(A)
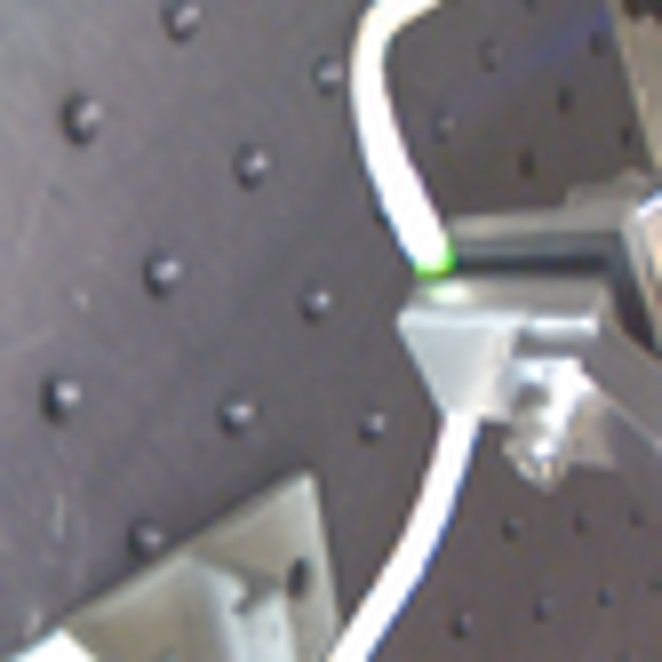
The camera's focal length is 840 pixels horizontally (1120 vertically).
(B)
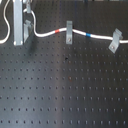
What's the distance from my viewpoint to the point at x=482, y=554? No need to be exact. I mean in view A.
20 cm, roughly.
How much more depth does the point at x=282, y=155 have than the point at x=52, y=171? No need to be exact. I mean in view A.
The point at x=282, y=155 is farther by 3 cm.
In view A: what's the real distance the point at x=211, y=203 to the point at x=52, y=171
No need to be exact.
Somewhere around 3 cm.
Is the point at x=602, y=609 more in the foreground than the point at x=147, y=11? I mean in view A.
No
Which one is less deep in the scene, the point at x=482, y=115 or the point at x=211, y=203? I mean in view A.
That would be the point at x=211, y=203.
